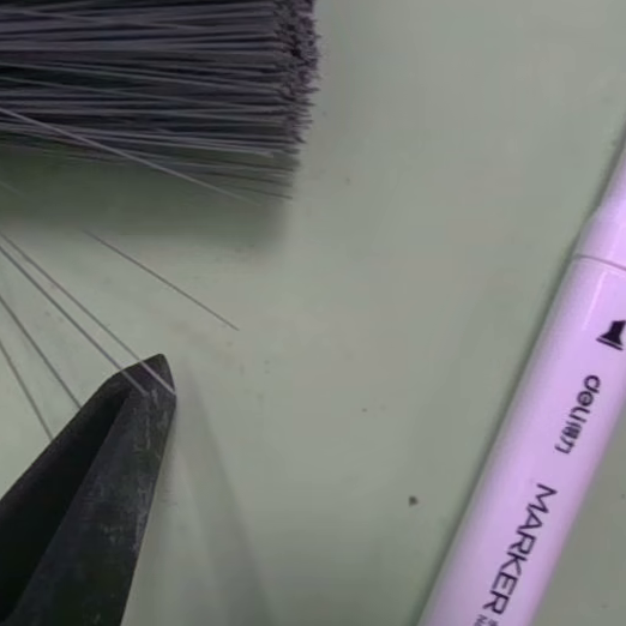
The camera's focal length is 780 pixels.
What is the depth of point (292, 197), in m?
0.126
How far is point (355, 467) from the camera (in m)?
0.131
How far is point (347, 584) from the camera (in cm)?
13.4
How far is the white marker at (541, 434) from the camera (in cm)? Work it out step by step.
True size ≈ 1.5 cm
Opposite edges: (505, 419), (600, 459)
Size in pixels = √((600 - 505)² + (459 - 419)²) = 103 px
Distance = focal length × true size / size in pixels = 780 × 1.5 / 103 = 11.4 cm
